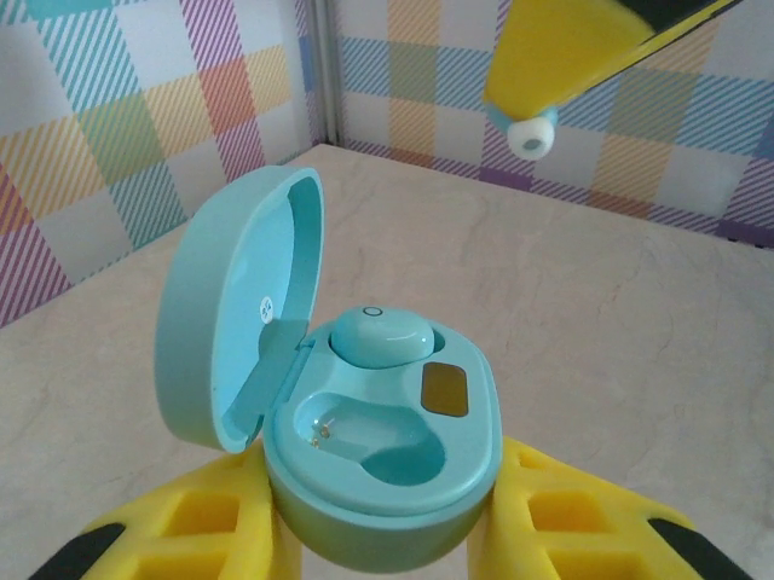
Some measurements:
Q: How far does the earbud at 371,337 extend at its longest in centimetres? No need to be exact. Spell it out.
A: Two centimetres.
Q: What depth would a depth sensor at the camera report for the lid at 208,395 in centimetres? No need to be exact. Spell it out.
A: Six centimetres.
